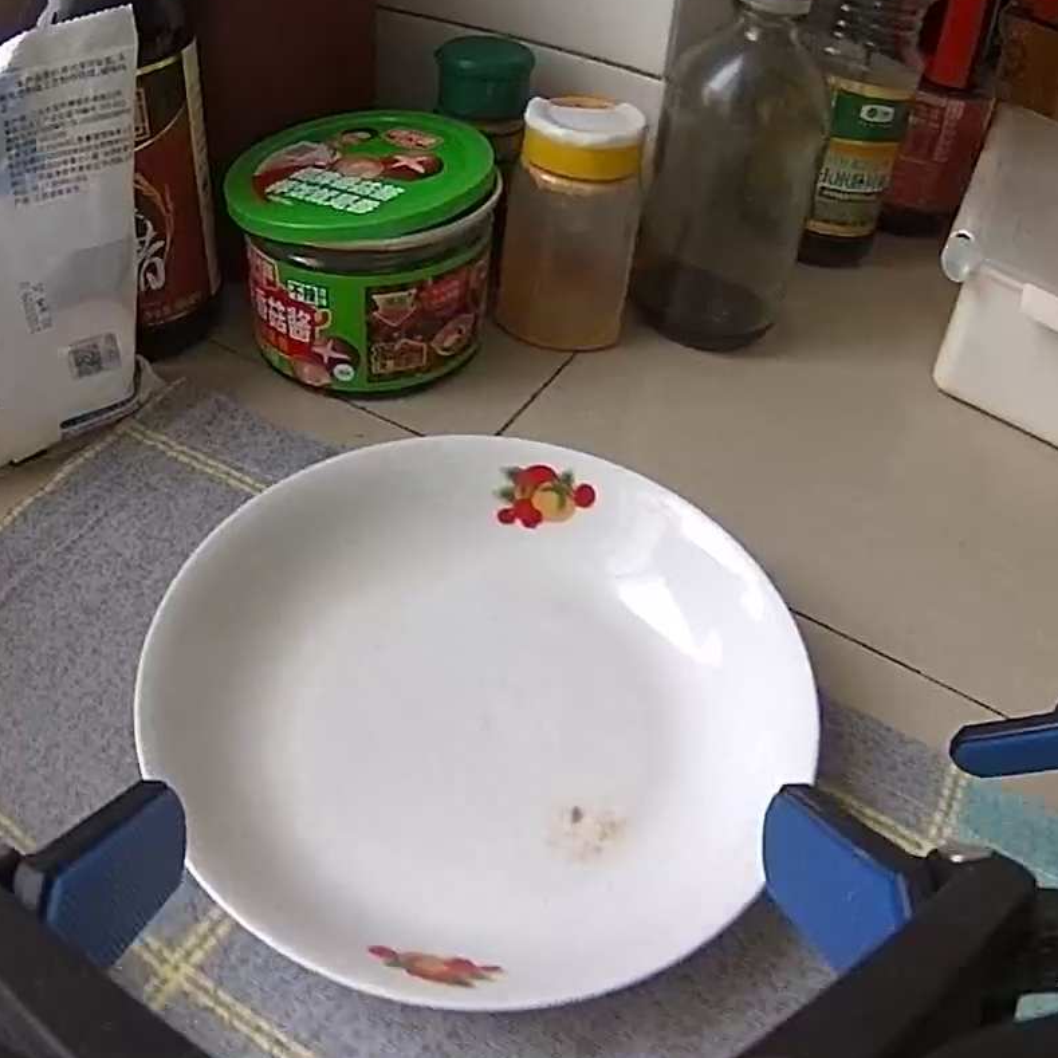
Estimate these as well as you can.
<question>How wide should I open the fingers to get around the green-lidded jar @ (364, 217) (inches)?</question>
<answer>3.6</answer>
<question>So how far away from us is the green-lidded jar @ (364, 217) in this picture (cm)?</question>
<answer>32.0</answer>
